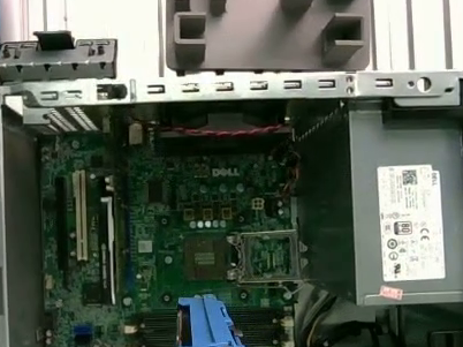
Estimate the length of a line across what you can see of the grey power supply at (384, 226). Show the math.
Actual size ≈ 13.5 cm
Edge pixels: (383, 102), (385, 303)
Size in the image = √((385 - 383)² + (303 - 102)²) = 201 px
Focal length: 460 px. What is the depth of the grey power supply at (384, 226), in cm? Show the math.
Depth = focal length · actual size / size in the image = 460 · 13.5 / 201 = 30.9 cm
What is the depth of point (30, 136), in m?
0.425
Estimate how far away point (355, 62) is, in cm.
46.1
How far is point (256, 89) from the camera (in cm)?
29.2
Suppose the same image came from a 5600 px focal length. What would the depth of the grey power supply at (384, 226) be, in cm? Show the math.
Depth = focal length · actual size / size in the image = 5600 · 13.5 / 201 = 376.1 cm
